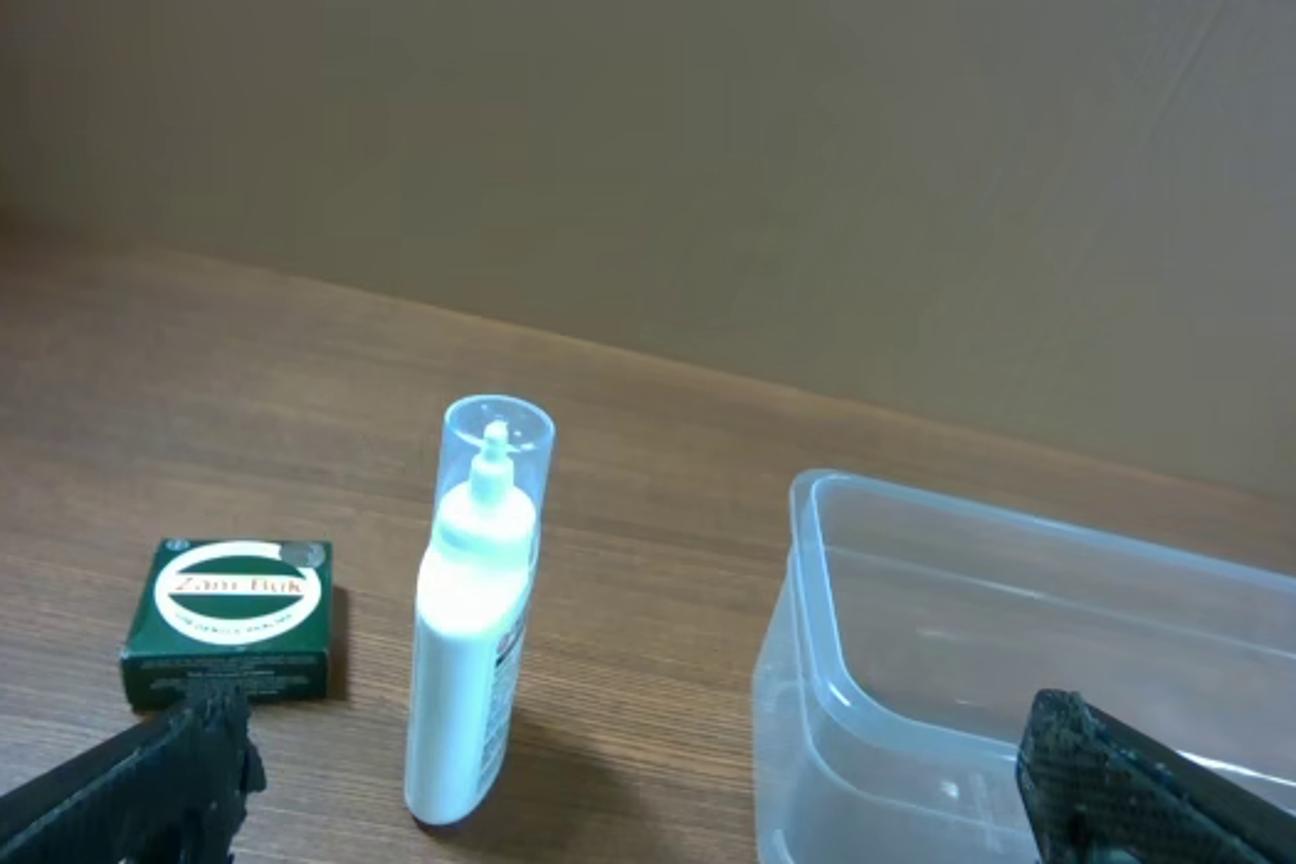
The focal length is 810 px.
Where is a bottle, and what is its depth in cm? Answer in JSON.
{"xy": [475, 615], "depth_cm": 20.9}
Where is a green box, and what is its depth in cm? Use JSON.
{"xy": [233, 625], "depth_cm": 27.7}
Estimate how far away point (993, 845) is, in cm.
22.0
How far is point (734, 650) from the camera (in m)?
0.356
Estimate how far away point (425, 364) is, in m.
0.531
